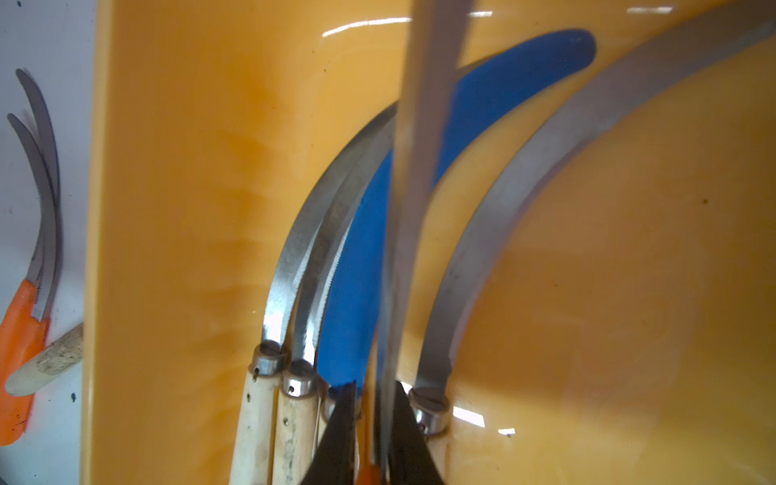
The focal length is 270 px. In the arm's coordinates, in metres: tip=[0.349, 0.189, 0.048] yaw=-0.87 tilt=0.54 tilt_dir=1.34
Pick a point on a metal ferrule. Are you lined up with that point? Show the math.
Metal ferrule: pixel (429, 403)
Spot straight below the gripper: (399, 360)
Gap right in the picture ~ 0.016 m
Gap up in the picture ~ -0.009 m
Picture right, in the arm's axes = (cos(yaw), sin(yaw)) = (cos(-0.87), sin(-0.87)) = (0.645, -0.764)
Picture up, in the arm's axes = (-sin(yaw), cos(yaw)) = (0.764, 0.645)
Move = gap right * picture right + gap up * picture up = 0.016 * (0.645, -0.764) + (-0.009) * (0.764, 0.645) = (0.003, -0.018) m
Target = tip + move = (0.349, 0.189) + (0.003, -0.018) = (0.352, 0.171) m
Distance to move = sqrt(0.003**2 + (-0.018)**2) = 0.018 m
Lined up (within 0.02 m)? 0.018 < 0.02, so yes
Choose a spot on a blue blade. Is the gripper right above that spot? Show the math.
Blue blade: pixel (537, 63)
Spot straight below the gripper: (399, 360)
Gap right in the picture ~ 0.052 m
Gap up in the picture ~ 0.111 m
Picture right, in the arm's axes = (cos(yaw), sin(yaw)) = (cos(-0.87), sin(-0.87)) = (0.645, -0.764)
Picture up, in the arm's axes = (-sin(yaw), cos(yaw)) = (0.764, 0.645)
Move = gap right * picture right + gap up * picture up = 0.052 * (0.645, -0.764) + 0.111 * (0.764, 0.645) = (0.118, 0.032) m
Target = tip + move = (0.349, 0.189) + (0.118, 0.032) = (0.467, 0.221) m
Distance to move = sqrt(0.118**2 + 0.032**2) = 0.122 m
Lined up (within 0.02 m)? 0.122 >= 0.02, so no
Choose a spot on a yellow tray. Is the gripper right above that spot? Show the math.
Yellow tray: pixel (629, 297)
Spot straight below the gripper: (399, 360)
Gap right in the picture ~ 0.083 m
Gap up in the picture ~ 0.033 m
Picture right, in the arm's axes = (cos(yaw), sin(yaw)) = (cos(-0.87), sin(-0.87)) = (0.645, -0.764)
Picture up, in the arm's axes = (-sin(yaw), cos(yaw)) = (0.764, 0.645)
Move = gap right * picture right + gap up * picture up = 0.083 * (0.645, -0.764) + 0.033 * (0.764, 0.645) = (0.079, -0.042) m
Target = tip + move = (0.349, 0.189) + (0.079, -0.042) = (0.428, 0.147) m
Distance to move = sqrt(0.079**2 + (-0.042)**2) = 0.089 m
Lined up (within 0.02 m)? 0.089 >= 0.02, so no
